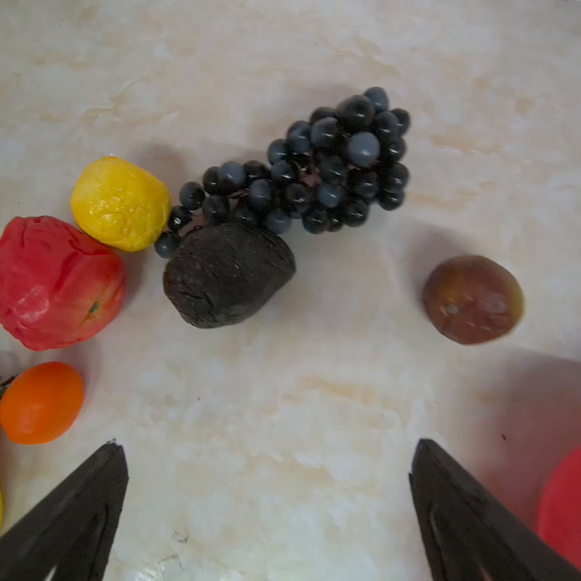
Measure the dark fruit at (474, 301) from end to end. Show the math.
Physical span ≈ 4.9 cm
Opposite edges: (459, 256), (487, 341)
Apparent span = √((487 − 459)² + (341 − 256)²) = 89 px
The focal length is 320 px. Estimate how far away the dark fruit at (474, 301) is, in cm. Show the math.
Distance from the camera = focal length × physical span / apparent span = 320 × 4.9 / 89 = 17.6 cm
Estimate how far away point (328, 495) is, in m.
0.199
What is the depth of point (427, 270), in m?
0.230
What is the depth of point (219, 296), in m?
0.175
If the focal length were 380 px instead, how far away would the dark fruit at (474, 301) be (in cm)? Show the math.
Distance from the camera = focal length × physical span / apparent span = 380 × 4.9 / 89 = 20.9 cm
